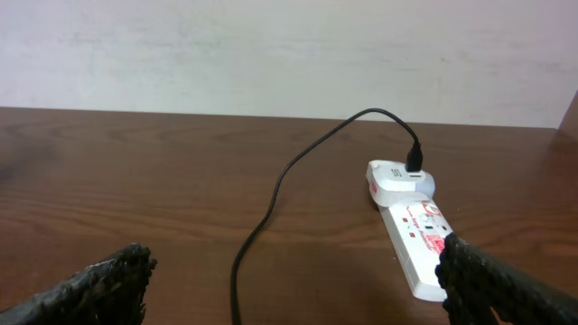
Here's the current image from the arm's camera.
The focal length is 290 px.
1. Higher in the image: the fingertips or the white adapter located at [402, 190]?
the white adapter located at [402, 190]
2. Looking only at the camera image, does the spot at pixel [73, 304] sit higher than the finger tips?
no
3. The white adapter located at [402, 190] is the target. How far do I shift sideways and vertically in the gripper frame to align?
5.1 inches right / 3.7 inches down
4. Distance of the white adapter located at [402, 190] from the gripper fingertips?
10.5 inches
